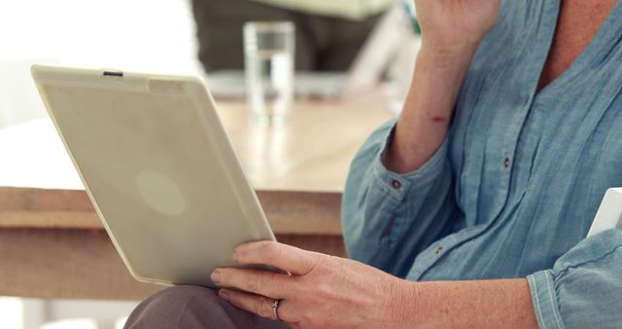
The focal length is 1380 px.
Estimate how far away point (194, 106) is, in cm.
115.4
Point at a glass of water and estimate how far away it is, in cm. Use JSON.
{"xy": [269, 69], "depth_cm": 203.1}
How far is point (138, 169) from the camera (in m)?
1.223
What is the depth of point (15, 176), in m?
1.547
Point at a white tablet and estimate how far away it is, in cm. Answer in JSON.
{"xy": [155, 168], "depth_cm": 121.4}
